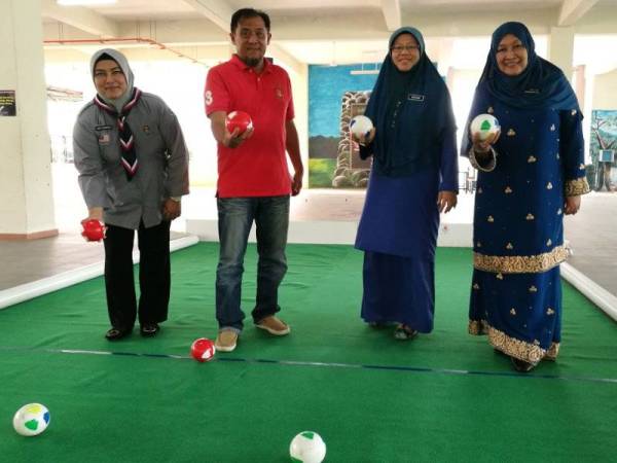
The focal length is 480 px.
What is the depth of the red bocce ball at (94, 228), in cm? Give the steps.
Edge pixels: (81, 230), (105, 230)
Physical size ≈ 11.1 cm
Apparent size = 105 − 81 = 24 px
Distance from the camera = focal length × physical size / apparent size = 480 × 11.1 / 24 = 222.0 cm
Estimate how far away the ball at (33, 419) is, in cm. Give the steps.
Edge pixels: (12, 419), (50, 419)
Physical size ≈ 12.7 cm
Apparent size = 50 − 12 = 38 px
Distance from the camera = focal length × physical size / apparent size = 480 × 12.7 / 38 = 160.4 cm
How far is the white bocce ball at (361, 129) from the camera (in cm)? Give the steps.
Edge pixels: (370, 118), (353, 136)
Physical size ≈ 11.3 cm
Apparent size = √((370 − 353)² + (136 − 118)²) = 25 px
Distance from the camera = focal length × physical size / apparent size = 480 × 11.3 / 25 = 217.0 cm
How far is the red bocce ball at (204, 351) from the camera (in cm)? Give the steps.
Edge pixels: (190, 350), (215, 350)
Physical size ≈ 11.8 cm
Apparent size = 215 − 190 = 25 px
Distance from the camera = focal length × physical size / apparent size = 480 × 11.8 / 25 = 226.6 cm
